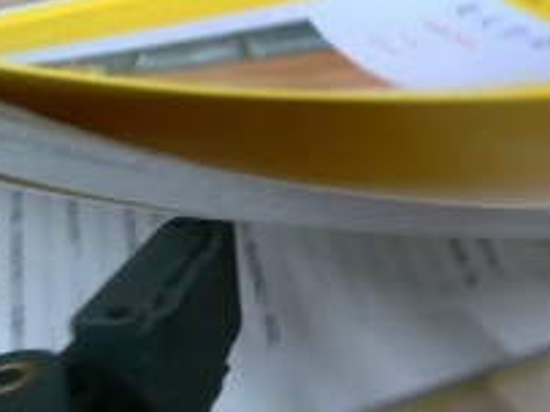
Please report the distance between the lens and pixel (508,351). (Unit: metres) About 0.129 m.
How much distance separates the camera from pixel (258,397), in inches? About 5.2 in.
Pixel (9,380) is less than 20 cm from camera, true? Yes.
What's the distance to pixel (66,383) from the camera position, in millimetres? About 66 mm.
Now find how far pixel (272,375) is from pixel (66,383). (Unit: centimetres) About 7.4 cm.
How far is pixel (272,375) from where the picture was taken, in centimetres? About 13.5 cm.
